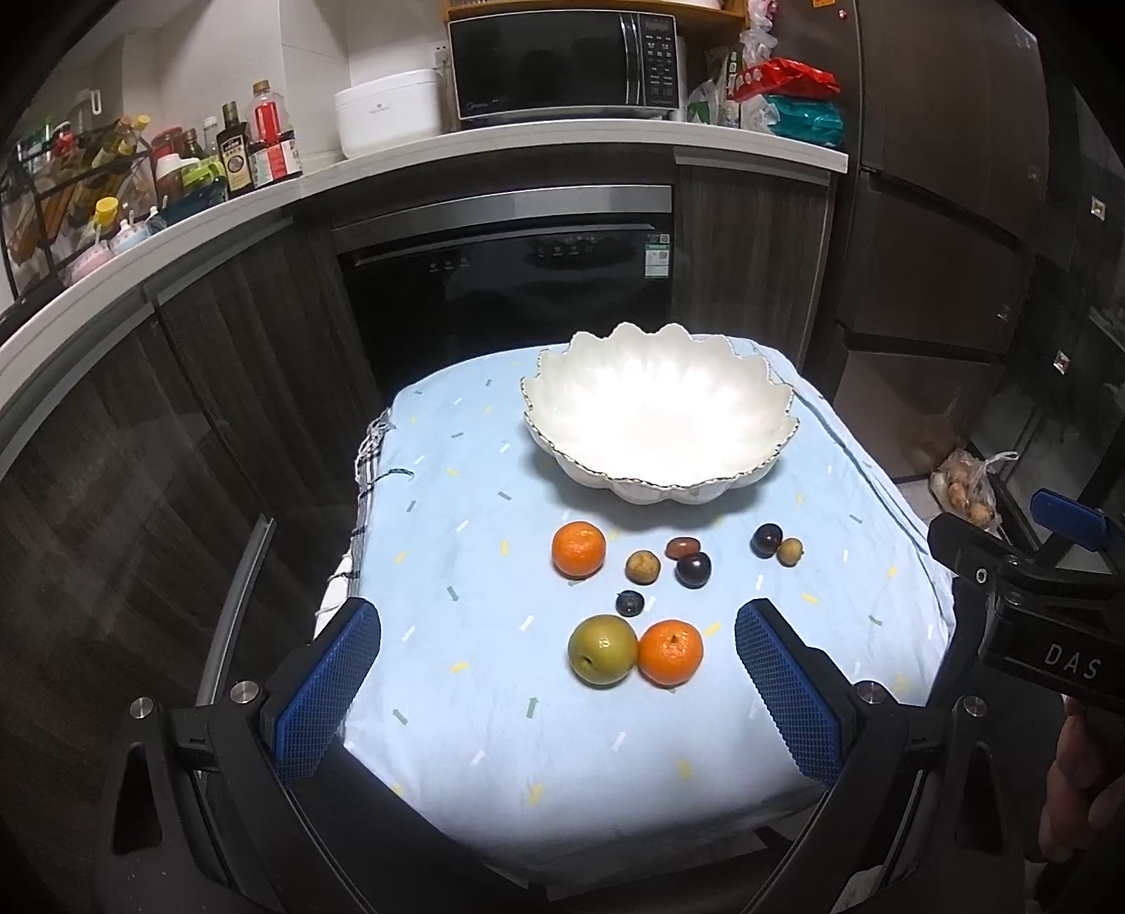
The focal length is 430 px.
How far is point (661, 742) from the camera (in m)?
0.244
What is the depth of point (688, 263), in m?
0.682
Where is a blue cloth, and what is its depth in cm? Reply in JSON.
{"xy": [458, 704], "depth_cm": 27.4}
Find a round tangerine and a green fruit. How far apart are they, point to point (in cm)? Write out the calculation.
Round tangerine: at (670, 652), depth: about 26.1 cm
Green fruit: at (602, 649), depth: about 26.1 cm
Difference in the image plane: about 4.6 cm
Depth difference = 26.1 - 26.1 = 0.0 cm
Total distance = sqrt(difference in the image plane^2 + depth difference^2) = sqrt(4.6^2 + 0.0^2) = 4.6 cm
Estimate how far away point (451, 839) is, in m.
0.205
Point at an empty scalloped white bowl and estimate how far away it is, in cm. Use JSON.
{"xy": [661, 415], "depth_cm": 48.3}
